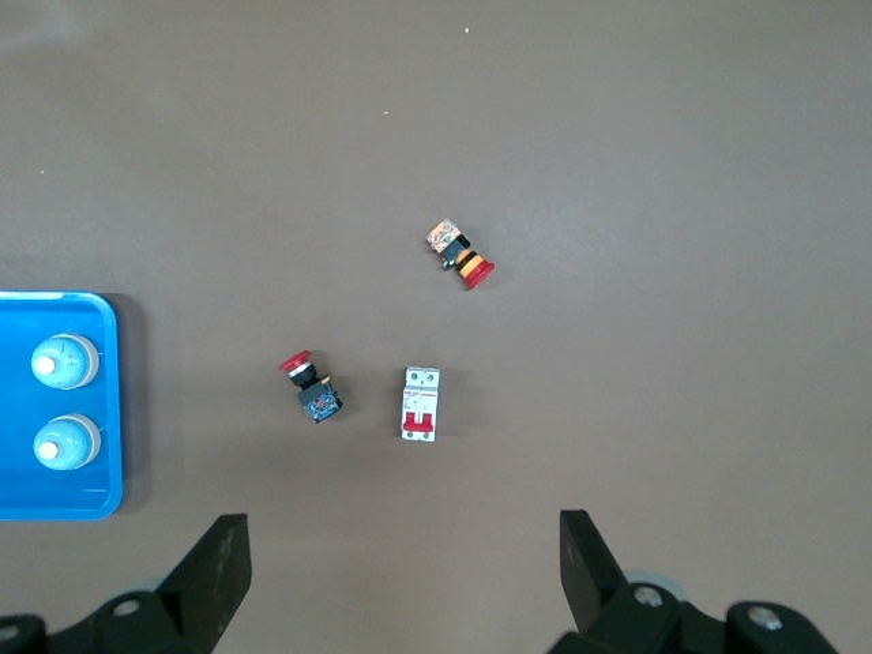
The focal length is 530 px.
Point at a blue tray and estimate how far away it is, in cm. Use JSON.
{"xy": [34, 491], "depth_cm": 62.5}
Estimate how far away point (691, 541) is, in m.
0.62
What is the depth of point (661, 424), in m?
0.61
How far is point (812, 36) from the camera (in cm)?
57.8
